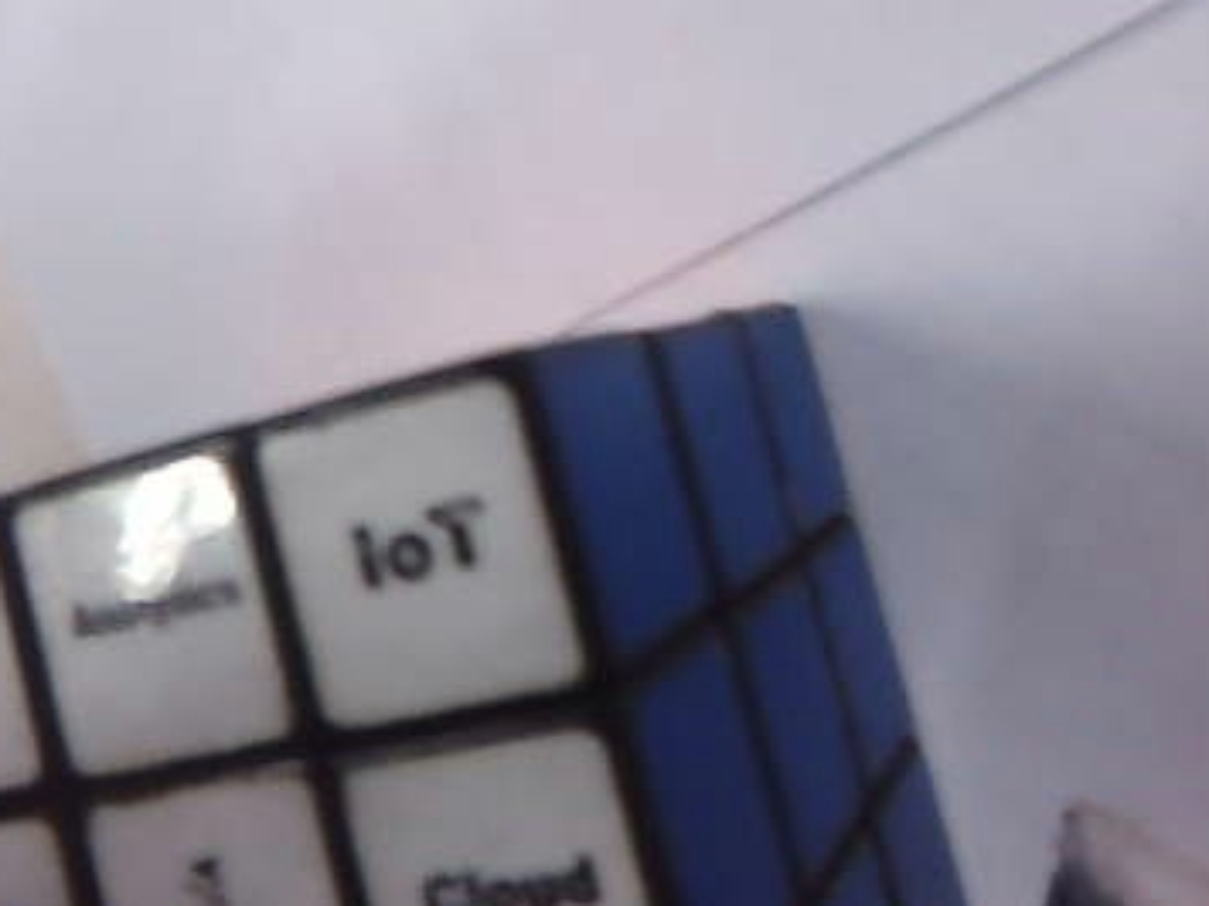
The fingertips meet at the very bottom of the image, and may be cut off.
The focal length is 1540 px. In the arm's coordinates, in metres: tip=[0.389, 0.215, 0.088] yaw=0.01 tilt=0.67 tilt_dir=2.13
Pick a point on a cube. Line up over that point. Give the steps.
Cube: at (386, 791)
Where the gripper would land: (426, 897)
Error right in the image ≈ 0.003 m
Error up in the image ≈ 0.009 m
Image right, in the arm's axes = (cos(yaw), sin(yaw)) = (cos(0.01), sin(0.01)) = (1.000, 0.010)
Image up, in the arm's axes = (-sin(yaw), cos(yaw)) = (-0.010, 1.000)
Move = error right * image right + error up * image up = 0.003 * (1.000, 0.010) + 0.009 * (-0.010, 1.000) = (0.003, 0.009) m
Target = tip + move = (0.389, 0.215) + (0.003, 0.009) = (0.392, 0.224) m
Distance to move = sqrt(0.003^2 + 0.009^2) = 0.009 m
Lined up already (within 0.02 m)? 0.009 < 0.02, so yes
